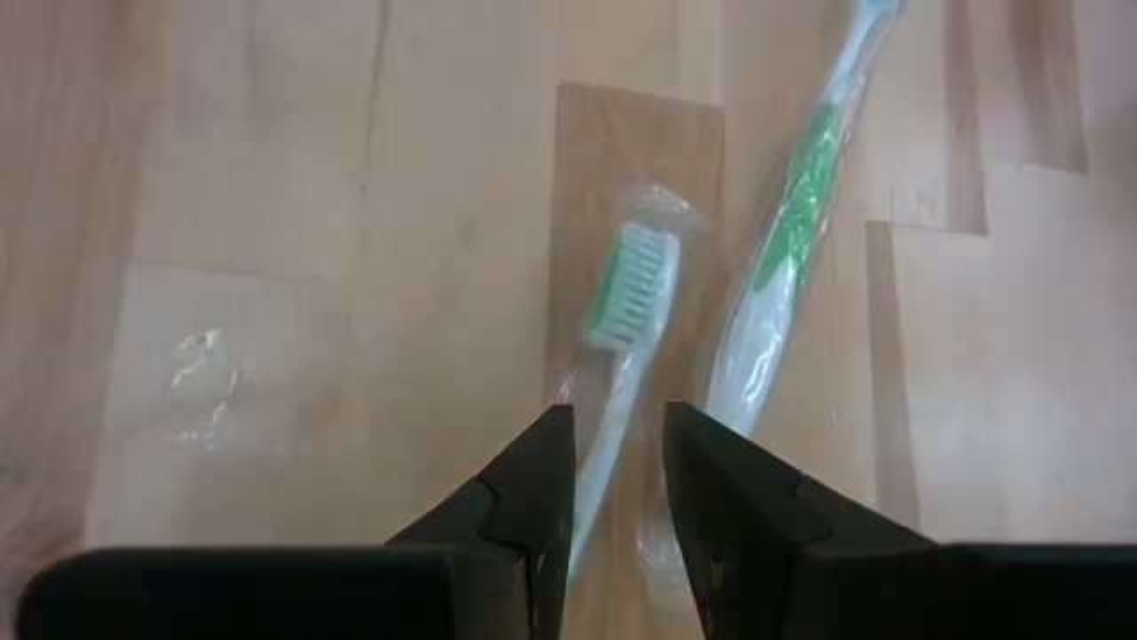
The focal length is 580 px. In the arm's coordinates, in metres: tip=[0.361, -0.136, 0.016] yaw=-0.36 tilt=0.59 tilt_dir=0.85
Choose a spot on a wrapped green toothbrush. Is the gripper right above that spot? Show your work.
Wrapped green toothbrush: pixel (622, 381)
Going straight down, the gripper lands at: (591, 428)
Error right in the picture ≈ 0.007 m
Error up in the picture ≈ 0.011 m
Picture right, in the arm's axes = (cos(yaw), sin(yaw)) = (cos(-0.36), sin(-0.36)) = (0.936, -0.352)
Picture up, in the arm's axes = (-sin(yaw), cos(yaw)) = (0.352, 0.936)
Move = error right × picture right + error up × picture up = 0.007 × (0.936, -0.352) + 0.011 × (0.352, 0.936) = (0.010, 0.008) m
Target = tip + move = (0.361, -0.136) + (0.010, 0.008) = (0.371, -0.128) m
Length of the move = √(0.010² + 0.008²) = 0.013 m
Lined up (within 0.02 m)? 0.013 < 0.02, so yes
